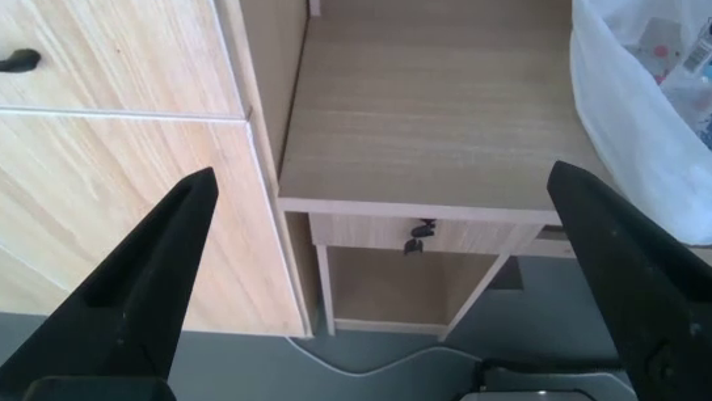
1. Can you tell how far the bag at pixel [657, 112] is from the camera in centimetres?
The depth of the bag at pixel [657, 112] is 42.8 centimeters.
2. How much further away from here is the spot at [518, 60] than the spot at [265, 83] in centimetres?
Taking the spot at [265, 83] as the reference, the spot at [518, 60] is farther away by 20.0 centimeters.
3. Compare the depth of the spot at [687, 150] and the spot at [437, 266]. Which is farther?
For the spot at [687, 150] versus the spot at [437, 266], the deeper object is the spot at [437, 266].
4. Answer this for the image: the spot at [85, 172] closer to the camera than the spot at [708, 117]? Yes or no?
Yes
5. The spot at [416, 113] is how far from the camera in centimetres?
By my estimate, the spot at [416, 113] is 54.6 centimeters from the camera.
